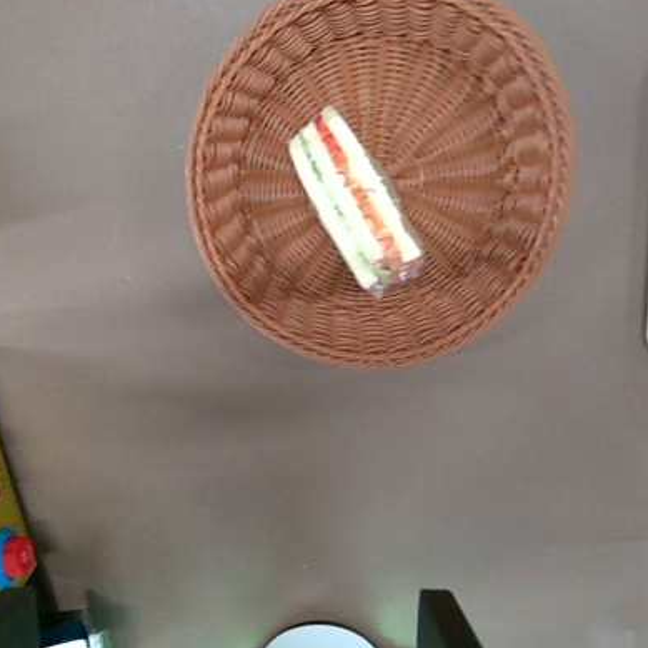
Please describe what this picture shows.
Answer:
A wrapped sandwich lies in a round brown wicker basket on a grey surface, with a few partly visible objects along the edges of the view.
What's the straight-line gap from fingertip to the sandwich @ 357,197? I need it in centimetres. Roughly is fine.
Answer:
36
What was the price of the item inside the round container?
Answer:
The photo cannot show its price.
How much more forward travel do the fingers need to be level with the basket @ 245,232? I need it in centimetres. Roughly is fine.
Answer:
42
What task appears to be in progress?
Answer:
Possibly placing a sandwich into a basket or removing it.
